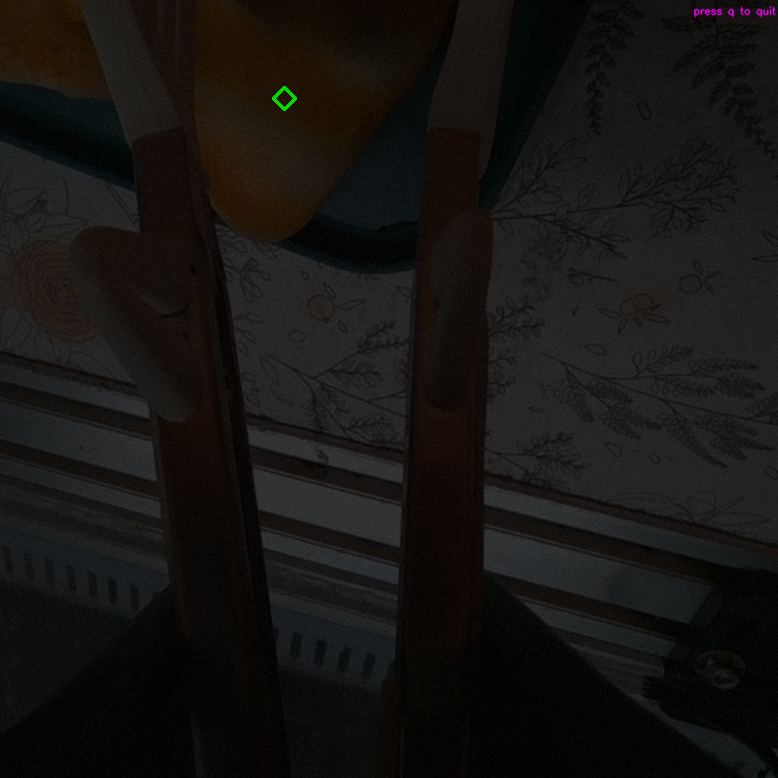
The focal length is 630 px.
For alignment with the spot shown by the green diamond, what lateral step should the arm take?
Left by 10 mm.
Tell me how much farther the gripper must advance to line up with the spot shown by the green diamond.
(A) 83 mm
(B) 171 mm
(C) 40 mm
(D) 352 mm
A
